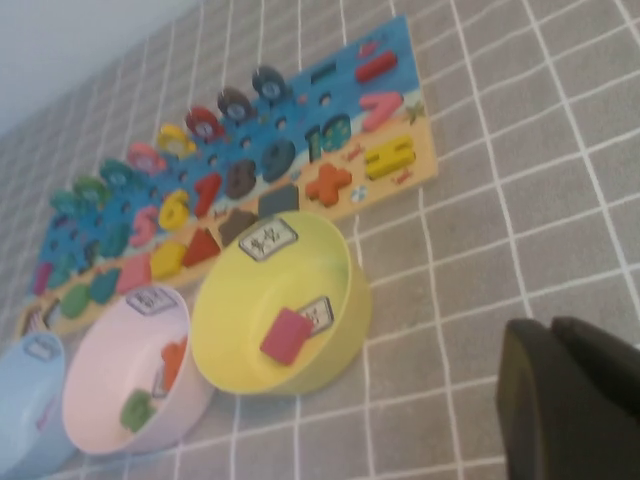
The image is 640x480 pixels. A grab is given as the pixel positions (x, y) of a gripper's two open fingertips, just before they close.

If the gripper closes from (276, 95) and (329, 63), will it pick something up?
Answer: No

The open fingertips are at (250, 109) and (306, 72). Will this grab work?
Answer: Yes

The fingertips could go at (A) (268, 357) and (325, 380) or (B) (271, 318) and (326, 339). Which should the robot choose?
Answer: B

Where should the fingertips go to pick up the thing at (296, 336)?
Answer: [[266, 329], [321, 346]]

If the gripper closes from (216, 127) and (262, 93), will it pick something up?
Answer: No

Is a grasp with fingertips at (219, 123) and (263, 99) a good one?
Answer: No

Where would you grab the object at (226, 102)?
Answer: [[220, 132], [261, 90]]

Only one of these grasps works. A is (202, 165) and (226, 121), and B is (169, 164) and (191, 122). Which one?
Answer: B

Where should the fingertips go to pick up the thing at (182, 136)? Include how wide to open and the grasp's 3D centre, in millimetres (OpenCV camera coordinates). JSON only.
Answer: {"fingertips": [[173, 164], [182, 123]], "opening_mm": 50, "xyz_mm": [-130, -100, 587]}

